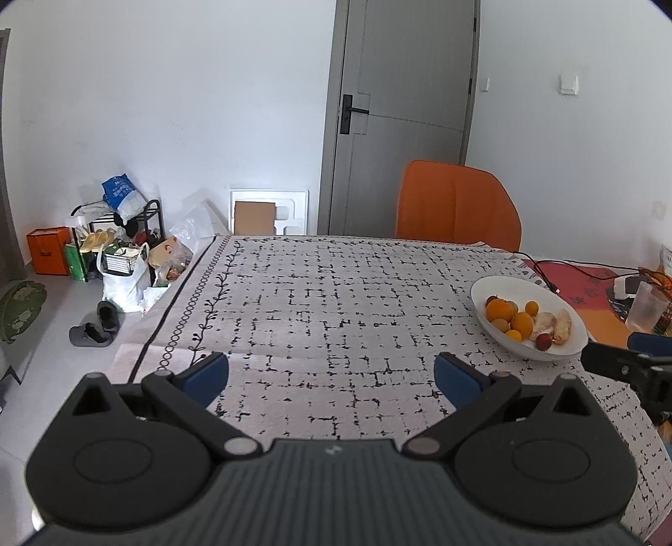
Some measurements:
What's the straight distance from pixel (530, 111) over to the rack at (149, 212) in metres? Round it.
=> 2.1 metres
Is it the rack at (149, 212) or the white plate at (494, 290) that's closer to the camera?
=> the white plate
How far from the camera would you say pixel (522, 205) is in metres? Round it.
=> 1.2 metres
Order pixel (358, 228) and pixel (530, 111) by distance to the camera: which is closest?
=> pixel (530, 111)
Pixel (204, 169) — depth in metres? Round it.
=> 1.6 metres
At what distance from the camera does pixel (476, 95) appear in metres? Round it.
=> 1.5 metres
